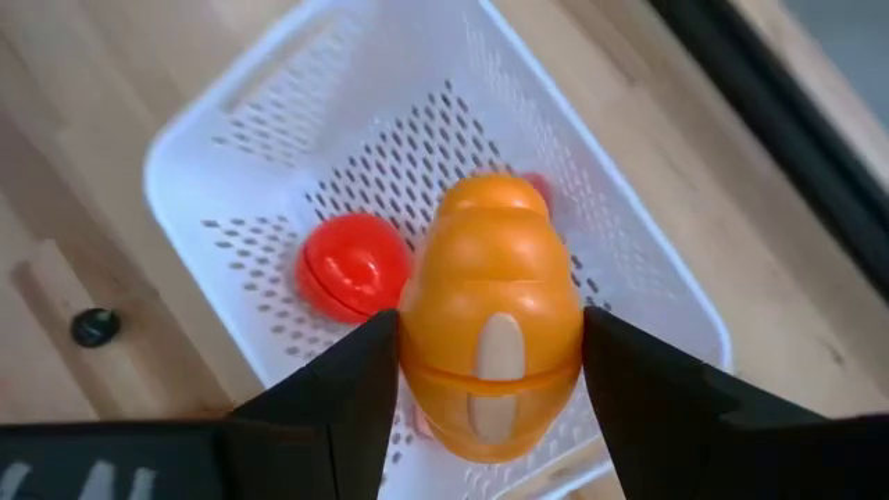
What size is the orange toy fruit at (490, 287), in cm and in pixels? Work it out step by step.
Real size ≈ 6.6 cm
Edge pixels: (490, 177), (490, 461)
Apparent size = 461 - 177 = 284 px
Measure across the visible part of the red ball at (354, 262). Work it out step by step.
Real size ≈ 4.8 cm
Edge pixels: (332, 317), (373, 216)
Apparent size = √((373 - 332)² + (317 - 216)²) = 109 px
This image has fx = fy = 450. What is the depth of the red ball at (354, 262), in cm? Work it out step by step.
Depth = focal length · real size / apparent size = 450 · 4.8 / 109 = 19.8 cm
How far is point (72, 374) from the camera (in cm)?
29.0
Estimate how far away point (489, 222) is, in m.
0.097
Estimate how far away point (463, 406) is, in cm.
9.5
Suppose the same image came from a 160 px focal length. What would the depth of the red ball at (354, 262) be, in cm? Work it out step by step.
Depth = focal length · real size / apparent size = 160 · 4.8 / 109 = 7.0 cm
